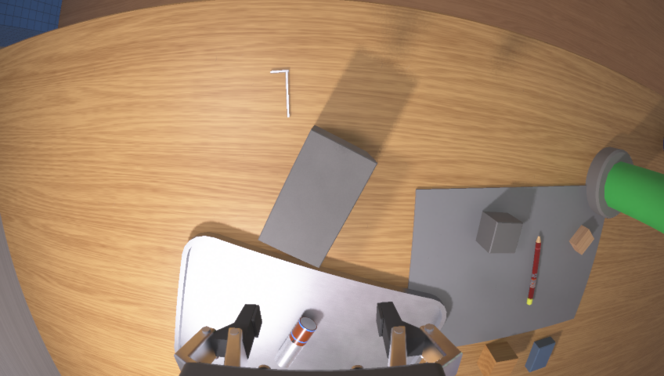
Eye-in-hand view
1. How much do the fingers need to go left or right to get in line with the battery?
left 1.2 in
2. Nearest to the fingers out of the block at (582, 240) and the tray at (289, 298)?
the tray
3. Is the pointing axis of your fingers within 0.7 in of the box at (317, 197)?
nope
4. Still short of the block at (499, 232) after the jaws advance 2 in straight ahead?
yep
